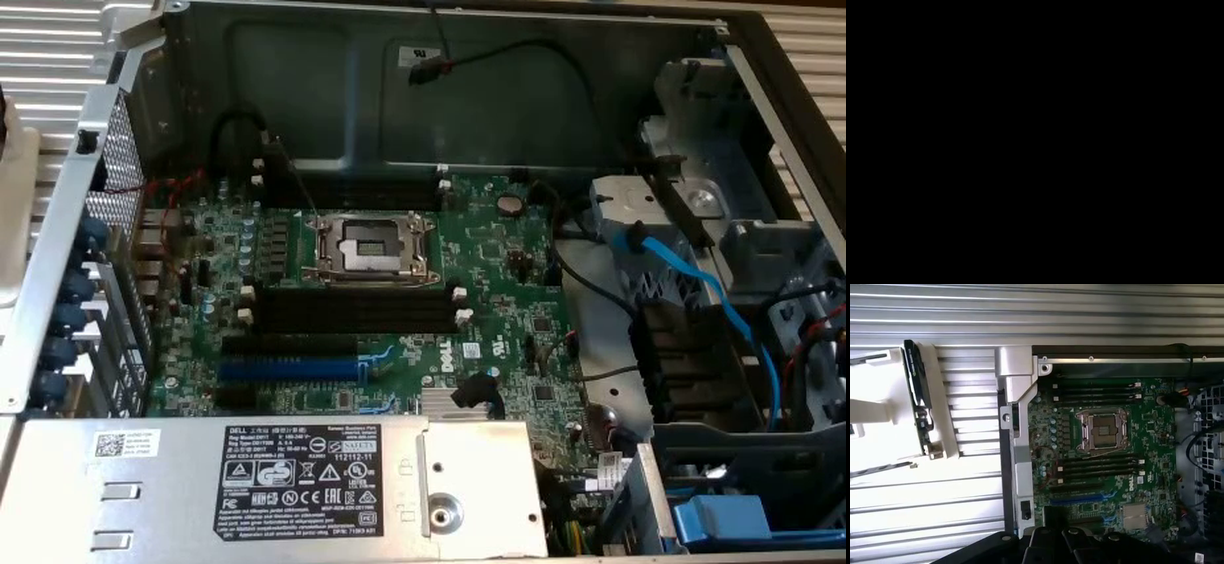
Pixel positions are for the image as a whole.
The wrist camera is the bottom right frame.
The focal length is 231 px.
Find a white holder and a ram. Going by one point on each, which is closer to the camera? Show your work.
White holder: pixel (884, 412), depth ≈ 35.3 cm
Ram: pixel (1098, 397), depth ≈ 40.3 cm
Compare the depths: 35.3 < 40.3
Answer: white holder
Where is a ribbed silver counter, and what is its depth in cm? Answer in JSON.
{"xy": [926, 517], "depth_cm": 38.2}
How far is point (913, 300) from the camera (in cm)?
37.2
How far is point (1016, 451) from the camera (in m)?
0.244
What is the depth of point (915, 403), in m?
0.301
